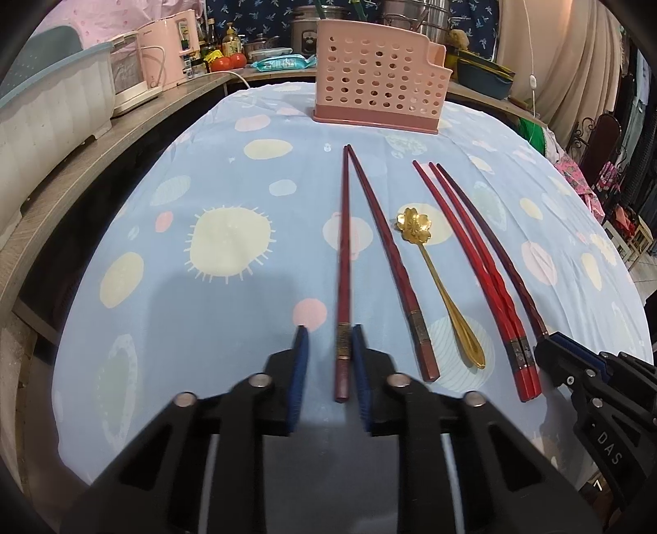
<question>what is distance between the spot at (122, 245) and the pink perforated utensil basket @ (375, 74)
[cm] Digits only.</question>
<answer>33.8</answer>
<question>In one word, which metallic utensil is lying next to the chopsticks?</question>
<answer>Spoon</answer>
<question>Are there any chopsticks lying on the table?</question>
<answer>Yes, several</answer>
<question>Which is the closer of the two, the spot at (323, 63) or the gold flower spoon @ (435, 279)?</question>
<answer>gold flower spoon @ (435, 279)</answer>
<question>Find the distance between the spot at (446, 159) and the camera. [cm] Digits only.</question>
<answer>25.4</answer>
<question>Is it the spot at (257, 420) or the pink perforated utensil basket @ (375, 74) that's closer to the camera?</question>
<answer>spot at (257, 420)</answer>
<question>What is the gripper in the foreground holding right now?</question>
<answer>Nothing, it's empty</answer>
